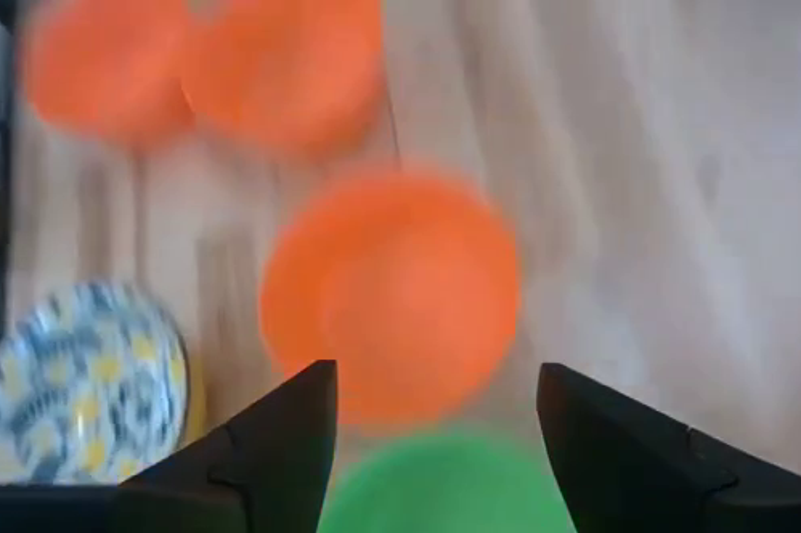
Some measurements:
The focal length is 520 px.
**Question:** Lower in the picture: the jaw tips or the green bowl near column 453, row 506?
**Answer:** the green bowl near column 453, row 506

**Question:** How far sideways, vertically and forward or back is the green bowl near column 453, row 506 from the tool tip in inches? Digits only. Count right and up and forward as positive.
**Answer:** (+0.7, -4.6, +3.5)

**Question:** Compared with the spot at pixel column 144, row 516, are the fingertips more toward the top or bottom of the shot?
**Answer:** top

